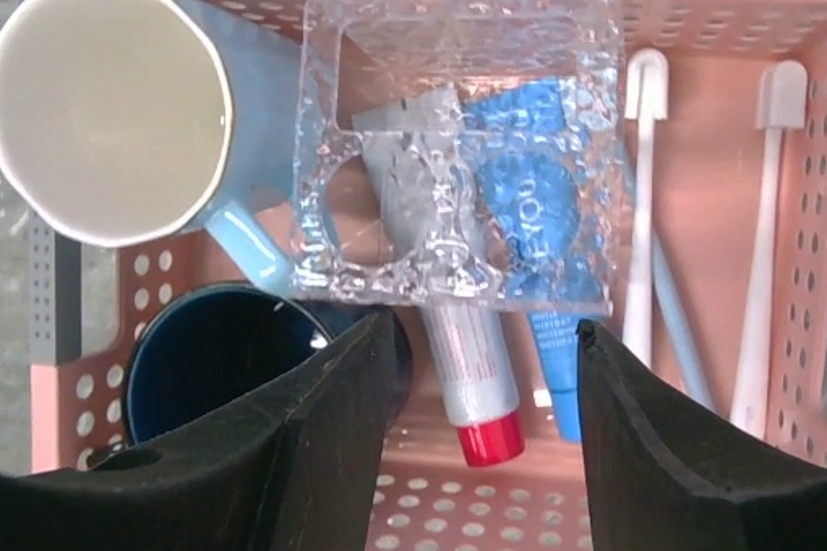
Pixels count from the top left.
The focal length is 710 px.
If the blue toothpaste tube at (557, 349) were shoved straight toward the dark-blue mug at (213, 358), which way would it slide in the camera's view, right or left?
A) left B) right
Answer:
A
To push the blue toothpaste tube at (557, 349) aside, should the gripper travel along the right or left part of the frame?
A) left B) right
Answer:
B
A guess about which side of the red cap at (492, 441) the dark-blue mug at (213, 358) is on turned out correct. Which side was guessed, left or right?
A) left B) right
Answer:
A
